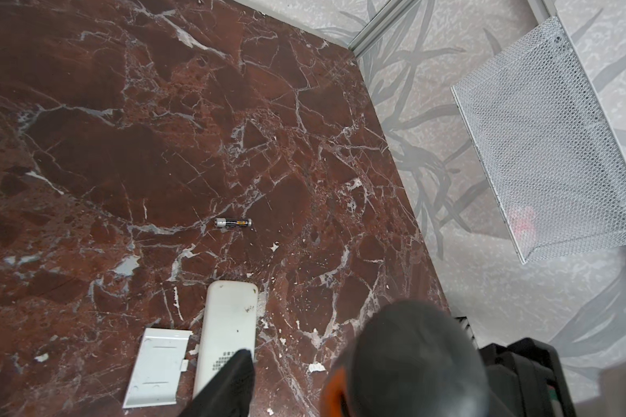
<question>Determine whether the gripper lies to the right or left of the white cover at (158, 367) in image coordinates. Return JSON.</question>
<answer>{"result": "right"}</answer>
<question>Say left or right: where is the gripper relative to the white remote in the picture? Return JSON.</question>
<answer>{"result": "right"}</answer>
<question>Is advancing the gripper 5 in enough to take its fingertips past the white cover at (158, 367)? Return JSON.</question>
<answer>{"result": true}</answer>
